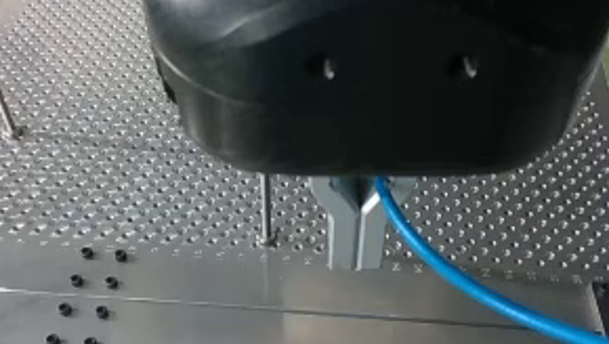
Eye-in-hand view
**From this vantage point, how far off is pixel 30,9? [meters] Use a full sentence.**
Seen from the camera, pixel 30,9 lies at a depth of 0.860 metres.

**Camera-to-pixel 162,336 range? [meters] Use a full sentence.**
From the viewpoint of this photo, pixel 162,336 is 0.516 metres away.

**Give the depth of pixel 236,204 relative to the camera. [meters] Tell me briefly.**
The camera depth at pixel 236,204 is 0.622 metres.

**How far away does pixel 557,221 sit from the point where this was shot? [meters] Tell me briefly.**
Pixel 557,221 is at a depth of 0.619 metres.

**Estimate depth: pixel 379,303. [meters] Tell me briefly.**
The camera sees pixel 379,303 at a depth of 0.545 metres.

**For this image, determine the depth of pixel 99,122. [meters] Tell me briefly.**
The z-distance from the camera to pixel 99,122 is 0.701 metres.

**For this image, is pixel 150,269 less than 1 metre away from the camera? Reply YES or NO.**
YES

